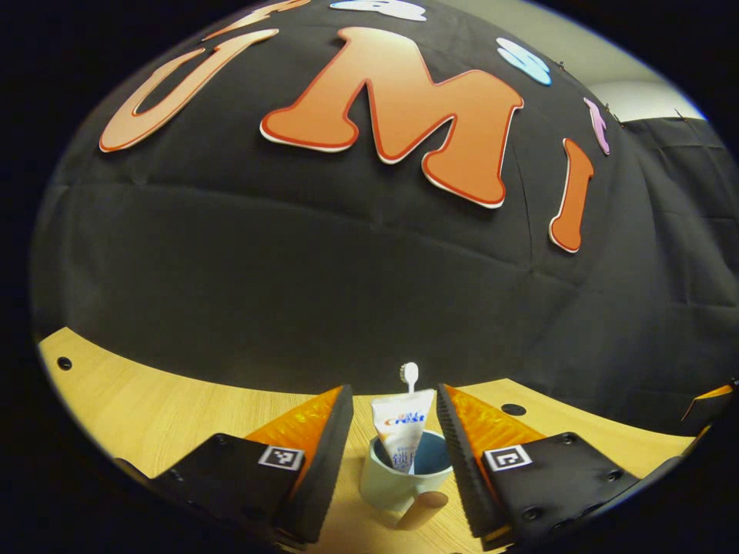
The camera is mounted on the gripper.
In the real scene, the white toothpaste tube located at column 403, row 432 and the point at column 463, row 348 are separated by 30.7 cm, point to point.
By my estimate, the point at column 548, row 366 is 52.5 cm from the camera.
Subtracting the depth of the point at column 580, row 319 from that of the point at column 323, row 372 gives -18.0 cm.
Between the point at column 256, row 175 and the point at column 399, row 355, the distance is 34.8 cm.
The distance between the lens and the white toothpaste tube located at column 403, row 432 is 14.0 cm.
